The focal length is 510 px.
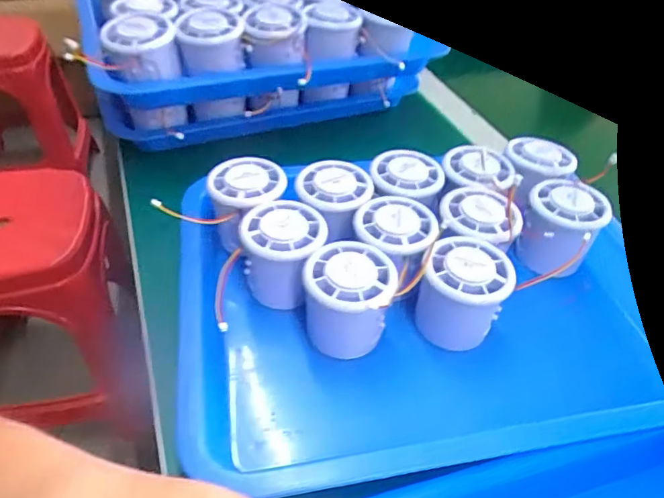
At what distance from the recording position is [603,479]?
27.0cm

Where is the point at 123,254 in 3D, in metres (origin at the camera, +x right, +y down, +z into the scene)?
(-0.479, 0.013, 1.167)

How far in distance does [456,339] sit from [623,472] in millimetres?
113

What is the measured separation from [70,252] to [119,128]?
0.429 m

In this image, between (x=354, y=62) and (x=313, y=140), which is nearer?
(x=354, y=62)

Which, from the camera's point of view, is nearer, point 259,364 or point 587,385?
point 587,385

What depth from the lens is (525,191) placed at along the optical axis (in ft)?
1.245

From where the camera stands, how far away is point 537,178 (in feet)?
1.247

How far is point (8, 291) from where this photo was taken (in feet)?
2.487

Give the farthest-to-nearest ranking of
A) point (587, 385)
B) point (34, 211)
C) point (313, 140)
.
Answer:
point (34, 211), point (313, 140), point (587, 385)

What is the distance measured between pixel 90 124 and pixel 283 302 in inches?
69.75

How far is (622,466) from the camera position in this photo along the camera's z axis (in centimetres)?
27.0

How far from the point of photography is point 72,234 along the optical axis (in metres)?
0.853

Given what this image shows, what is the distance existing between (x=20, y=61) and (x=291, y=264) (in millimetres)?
1156

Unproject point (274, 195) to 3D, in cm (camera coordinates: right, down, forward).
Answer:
(-4.0, -3.7, 35.4)

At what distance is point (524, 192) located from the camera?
380 mm

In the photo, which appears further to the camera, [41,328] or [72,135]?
[72,135]

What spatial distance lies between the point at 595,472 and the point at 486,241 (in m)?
0.143

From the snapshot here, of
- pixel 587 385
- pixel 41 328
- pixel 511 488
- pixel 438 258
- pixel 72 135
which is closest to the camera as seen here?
pixel 511 488

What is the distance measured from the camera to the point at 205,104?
0.432 meters

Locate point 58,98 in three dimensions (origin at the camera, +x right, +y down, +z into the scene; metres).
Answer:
(-0.966, -0.533, 1.799)

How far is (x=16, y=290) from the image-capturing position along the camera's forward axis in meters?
0.765

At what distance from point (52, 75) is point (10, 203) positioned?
1.144 meters
